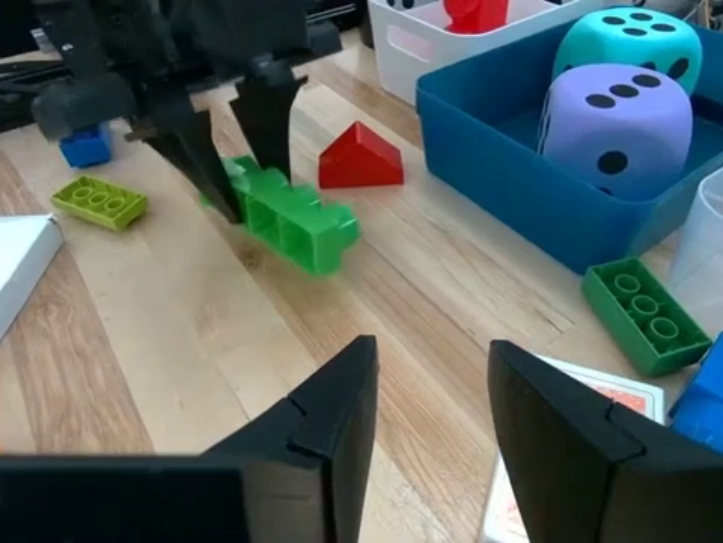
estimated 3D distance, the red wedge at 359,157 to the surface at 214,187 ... 11 centimeters.
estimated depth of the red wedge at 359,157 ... 36 centimeters.
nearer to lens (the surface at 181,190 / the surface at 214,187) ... The surface at 214,187.
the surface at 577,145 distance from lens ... 29 centimeters.
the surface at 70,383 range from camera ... 27 centimeters.
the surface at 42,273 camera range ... 33 centimeters.
